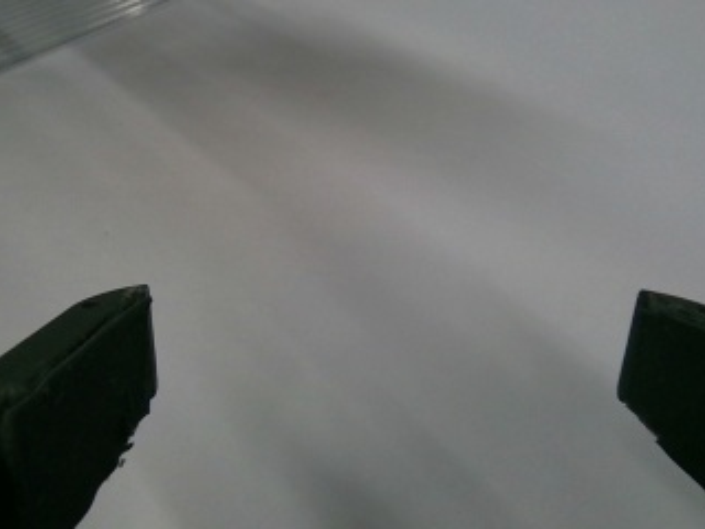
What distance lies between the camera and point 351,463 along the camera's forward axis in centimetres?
13.7

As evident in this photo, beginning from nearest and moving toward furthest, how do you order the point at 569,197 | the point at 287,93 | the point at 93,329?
the point at 93,329 → the point at 569,197 → the point at 287,93

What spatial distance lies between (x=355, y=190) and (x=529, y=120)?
0.095m

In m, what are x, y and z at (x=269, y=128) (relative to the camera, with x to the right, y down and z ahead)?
(-0.040, -0.066, 0.232)

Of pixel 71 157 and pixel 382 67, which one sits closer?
pixel 71 157

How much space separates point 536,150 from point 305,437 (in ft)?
0.521

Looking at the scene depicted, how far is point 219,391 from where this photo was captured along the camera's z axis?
151mm

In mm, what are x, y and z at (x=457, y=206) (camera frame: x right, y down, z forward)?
(43, -24, 197)

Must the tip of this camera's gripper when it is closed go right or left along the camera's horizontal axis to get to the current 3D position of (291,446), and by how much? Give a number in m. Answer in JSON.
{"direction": "left", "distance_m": 0.024}

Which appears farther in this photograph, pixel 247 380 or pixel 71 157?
pixel 71 157

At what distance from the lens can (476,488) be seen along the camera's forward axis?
0.132 meters

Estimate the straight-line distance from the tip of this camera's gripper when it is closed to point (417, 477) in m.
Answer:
0.058

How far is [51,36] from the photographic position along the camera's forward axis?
29.4 centimetres

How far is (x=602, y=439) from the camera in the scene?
0.455 ft

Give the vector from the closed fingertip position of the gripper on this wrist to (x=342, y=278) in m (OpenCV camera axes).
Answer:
(-0.009, -0.001, 0.064)

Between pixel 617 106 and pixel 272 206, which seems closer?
pixel 272 206

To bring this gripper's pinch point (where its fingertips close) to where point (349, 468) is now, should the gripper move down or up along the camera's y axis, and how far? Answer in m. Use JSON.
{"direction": "down", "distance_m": 0.051}

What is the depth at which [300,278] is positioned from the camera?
6.97 inches

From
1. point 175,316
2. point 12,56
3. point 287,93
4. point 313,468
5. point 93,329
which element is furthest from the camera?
point 12,56

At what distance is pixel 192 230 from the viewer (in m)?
0.193

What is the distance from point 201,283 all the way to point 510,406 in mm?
114

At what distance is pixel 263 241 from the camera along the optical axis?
0.618 feet

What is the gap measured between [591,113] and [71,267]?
0.791 ft

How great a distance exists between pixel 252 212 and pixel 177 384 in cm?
7.7

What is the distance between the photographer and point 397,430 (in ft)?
0.466

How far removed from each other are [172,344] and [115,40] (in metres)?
0.227

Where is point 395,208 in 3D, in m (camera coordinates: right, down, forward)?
(0.017, -0.023, 0.197)
